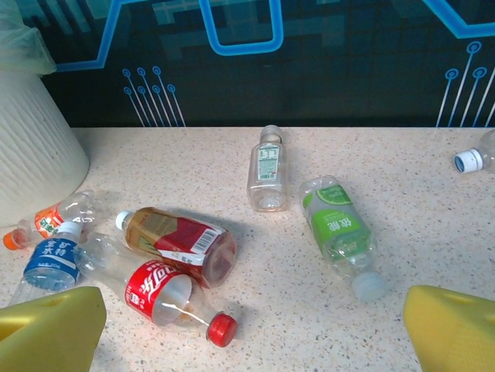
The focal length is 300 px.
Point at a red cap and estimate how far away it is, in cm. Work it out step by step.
Pixel: (222, 328)
Endpoints: (215, 344), (229, 315)
Size in the image = √((229 − 215)² + (344 − 315)²) = 32 px
True size ≈ 3.0 cm
Distance from the camera = focal length × true size / size in the image = 300 × 3.0 / 32 = 28.1 cm
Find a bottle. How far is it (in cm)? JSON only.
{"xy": [162, 294], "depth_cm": 32.2}
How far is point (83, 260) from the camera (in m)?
0.390
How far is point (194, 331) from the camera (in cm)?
31.9
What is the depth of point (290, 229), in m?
0.423
